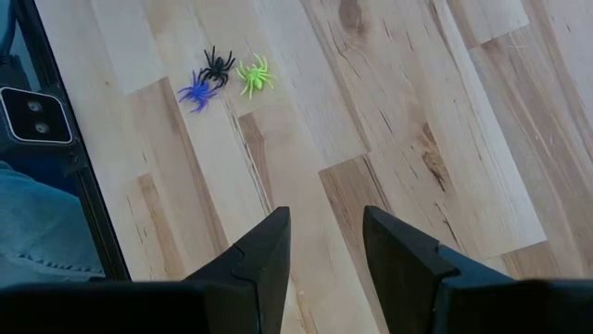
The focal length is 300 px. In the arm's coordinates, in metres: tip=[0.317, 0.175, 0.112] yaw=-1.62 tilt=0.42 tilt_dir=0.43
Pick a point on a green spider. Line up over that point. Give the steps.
Green spider: at (254, 75)
Going straight down, the gripper lands at: (349, 194)
Gap right in the picture ≈ -0.074 m
Gap up in the picture ≈ 0.092 m
Picture right, in the arm's axes = (cos(yaw), sin(yaw)) = (cos(-1.62), sin(-1.62)) = (-0.049, -0.999)
Picture up, in the arm's axes = (-sin(yaw), cos(yaw)) = (0.999, -0.049)
Move = gap right * picture right + gap up * picture up = -0.074 * (-0.049, -0.999) + 0.092 * (0.999, -0.049) = (0.096, 0.069) m
Goal = tip + move = (0.317, 0.175) + (0.096, 0.069) = (0.413, 0.244) m
Distance to move = sqrt(0.096^2 + 0.069^2) = 0.118 m
Lined up before moving (within 0.02 m)? 0.118 >= 0.02, so no
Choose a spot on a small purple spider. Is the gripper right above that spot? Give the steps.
Small purple spider: at (200, 93)
Going straight down, the gripper lands at: (349, 194)
Gap right in the picture ≈ -0.120 m
Gap up in the picture ≈ 0.081 m
Picture right, in the arm's axes = (cos(yaw), sin(yaw)) = (cos(-1.62), sin(-1.62)) = (-0.049, -0.999)
Picture up, in the arm's axes = (-sin(yaw), cos(yaw)) = (0.999, -0.049)
Move = gap right * picture right + gap up * picture up = -0.120 * (-0.049, -0.999) + 0.081 * (0.999, -0.049) = (0.087, 0.116) m
Goal = tip + move = (0.317, 0.175) + (0.087, 0.116) = (0.404, 0.291) m
Distance to move = sqrt(0.087^2 + 0.116^2) = 0.145 m
Lined up (within 0.02 m)? 0.145 >= 0.02, so no
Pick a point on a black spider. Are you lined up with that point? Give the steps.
Black spider: at (219, 66)
Going straight down, the gripper lands at: (349, 194)
Gap right in the picture ≈ -0.104 m
Gap up in the picture ≈ 0.102 m
Picture right, in the arm's axes = (cos(yaw), sin(yaw)) = (cos(-1.62), sin(-1.62)) = (-0.049, -0.999)
Picture up, in the arm's axes = (-sin(yaw), cos(yaw)) = (0.999, -0.049)
Move = gap right * picture right + gap up * picture up = -0.104 * (-0.049, -0.999) + 0.102 * (0.999, -0.049) = (0.107, 0.099) m
Goal = tip + move = (0.317, 0.175) + (0.107, 0.099) = (0.424, 0.274) m
Distance to move = sqrt(0.107^2 + 0.099^2) = 0.146 m
Lined up (within 0.02 m)? 0.146 >= 0.02, so no
